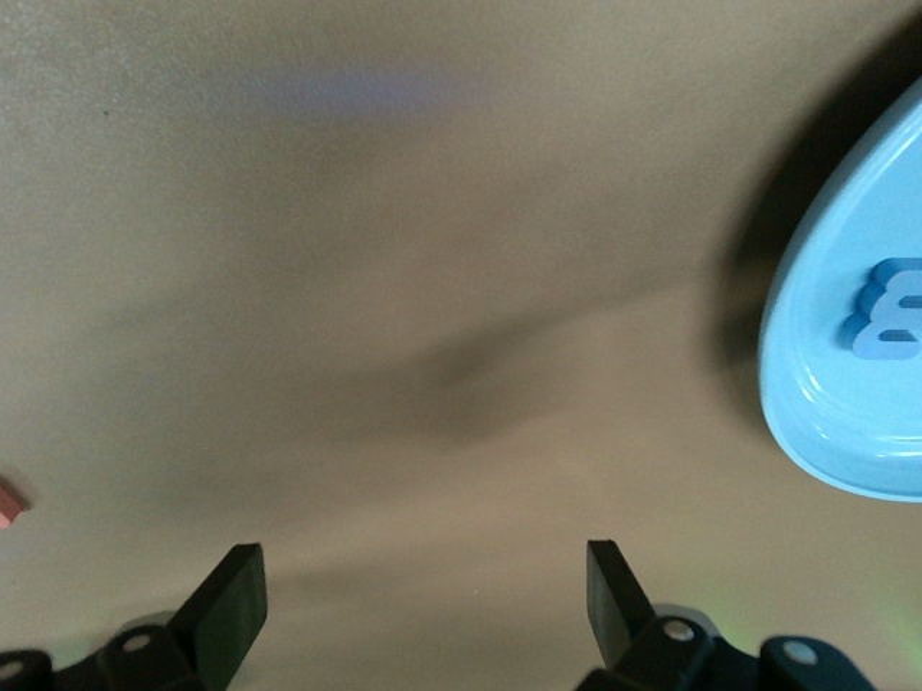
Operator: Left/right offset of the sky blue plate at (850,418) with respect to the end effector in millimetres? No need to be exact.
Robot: 158 millimetres to the right, approximately.
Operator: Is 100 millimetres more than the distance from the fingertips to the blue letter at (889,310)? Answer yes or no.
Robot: No
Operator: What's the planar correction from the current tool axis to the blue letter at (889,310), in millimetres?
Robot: It's 148 millimetres to the right and 70 millimetres up.
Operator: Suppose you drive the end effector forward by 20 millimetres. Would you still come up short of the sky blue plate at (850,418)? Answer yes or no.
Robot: Yes
